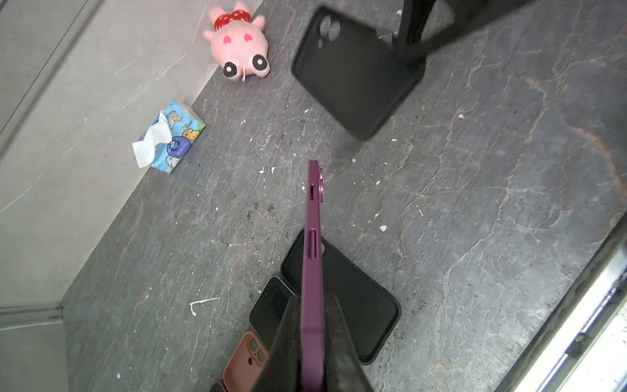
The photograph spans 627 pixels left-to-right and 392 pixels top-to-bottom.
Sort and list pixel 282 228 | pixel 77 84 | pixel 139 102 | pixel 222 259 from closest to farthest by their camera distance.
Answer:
pixel 282 228
pixel 222 259
pixel 77 84
pixel 139 102

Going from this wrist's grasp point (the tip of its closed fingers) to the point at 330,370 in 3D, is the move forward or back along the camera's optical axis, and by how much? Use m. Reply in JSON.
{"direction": "back", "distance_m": 0.035}

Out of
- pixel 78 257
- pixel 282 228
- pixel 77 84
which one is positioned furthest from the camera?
pixel 78 257

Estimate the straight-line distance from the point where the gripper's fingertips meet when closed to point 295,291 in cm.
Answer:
21.2

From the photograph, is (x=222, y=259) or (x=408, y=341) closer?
(x=408, y=341)

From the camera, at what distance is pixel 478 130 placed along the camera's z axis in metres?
0.253

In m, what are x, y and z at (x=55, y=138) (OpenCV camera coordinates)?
(-0.537, -0.091, 0.456)

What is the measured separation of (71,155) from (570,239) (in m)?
0.823

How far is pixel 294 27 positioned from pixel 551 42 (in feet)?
1.364

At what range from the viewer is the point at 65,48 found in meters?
0.408

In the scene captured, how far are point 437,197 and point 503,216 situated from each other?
0.060 m

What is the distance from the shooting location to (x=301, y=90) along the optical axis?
1.321 ft

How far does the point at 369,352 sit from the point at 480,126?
26.8 cm

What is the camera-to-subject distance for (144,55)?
1.596 ft

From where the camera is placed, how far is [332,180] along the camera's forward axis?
319 mm

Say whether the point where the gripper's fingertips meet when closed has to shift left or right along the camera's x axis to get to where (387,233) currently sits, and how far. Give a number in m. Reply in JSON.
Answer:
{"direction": "right", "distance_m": 0.090}

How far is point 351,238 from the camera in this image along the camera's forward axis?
0.921ft

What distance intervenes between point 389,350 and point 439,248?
0.114m

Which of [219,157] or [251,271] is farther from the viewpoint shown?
[219,157]

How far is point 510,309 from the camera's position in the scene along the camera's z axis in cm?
20.0

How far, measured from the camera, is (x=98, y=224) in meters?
0.578

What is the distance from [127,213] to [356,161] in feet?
1.929

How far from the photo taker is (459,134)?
0.855 ft

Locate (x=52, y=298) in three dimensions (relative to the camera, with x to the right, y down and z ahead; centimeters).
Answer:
(-70.4, 28.7, 59.1)

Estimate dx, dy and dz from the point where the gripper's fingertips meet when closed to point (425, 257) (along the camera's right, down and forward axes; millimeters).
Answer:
(123, 22, 146)

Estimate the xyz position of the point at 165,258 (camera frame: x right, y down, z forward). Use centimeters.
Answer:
(-29.5, 13.4, 43.8)

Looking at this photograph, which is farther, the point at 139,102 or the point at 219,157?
the point at 139,102
